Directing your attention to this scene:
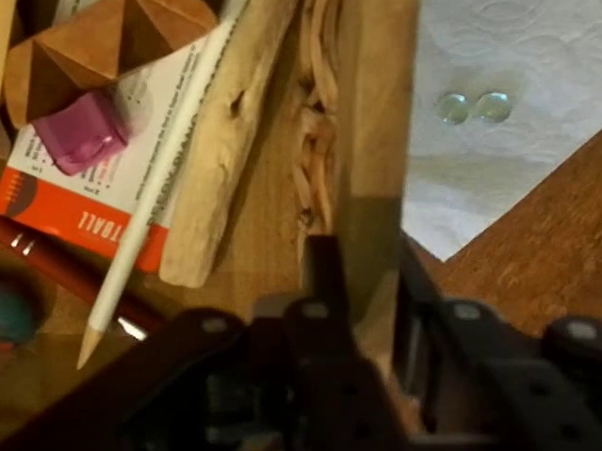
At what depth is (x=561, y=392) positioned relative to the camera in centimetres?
10.2

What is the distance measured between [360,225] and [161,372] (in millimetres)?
58

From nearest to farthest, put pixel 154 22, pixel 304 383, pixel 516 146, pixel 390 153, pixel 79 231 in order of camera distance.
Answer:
pixel 304 383
pixel 390 153
pixel 154 22
pixel 79 231
pixel 516 146

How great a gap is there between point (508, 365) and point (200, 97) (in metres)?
0.148

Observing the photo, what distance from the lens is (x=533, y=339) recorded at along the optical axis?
0.435ft

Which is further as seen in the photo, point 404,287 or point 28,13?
point 28,13

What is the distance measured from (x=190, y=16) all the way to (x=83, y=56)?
36mm

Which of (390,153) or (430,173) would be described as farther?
(430,173)

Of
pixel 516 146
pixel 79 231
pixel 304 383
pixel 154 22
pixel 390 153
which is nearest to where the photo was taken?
pixel 304 383

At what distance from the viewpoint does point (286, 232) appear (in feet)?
0.823

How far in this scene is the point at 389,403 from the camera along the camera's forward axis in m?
0.097

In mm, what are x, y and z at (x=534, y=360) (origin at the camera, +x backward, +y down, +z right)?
(-110, 20, 35)

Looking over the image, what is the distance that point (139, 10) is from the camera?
204 mm

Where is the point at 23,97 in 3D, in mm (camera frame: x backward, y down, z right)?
(-212, -41, -89)

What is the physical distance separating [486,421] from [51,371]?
20.9 cm

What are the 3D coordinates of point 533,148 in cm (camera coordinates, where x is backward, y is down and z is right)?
(-41.9, -4.5, 13.4)

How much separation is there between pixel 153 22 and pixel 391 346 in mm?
121

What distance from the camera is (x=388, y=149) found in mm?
144

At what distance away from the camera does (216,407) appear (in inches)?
4.66

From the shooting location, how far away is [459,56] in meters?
0.405

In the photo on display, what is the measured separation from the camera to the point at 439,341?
4.92 inches

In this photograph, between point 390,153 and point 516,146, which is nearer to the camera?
point 390,153

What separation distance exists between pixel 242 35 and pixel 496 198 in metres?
0.259
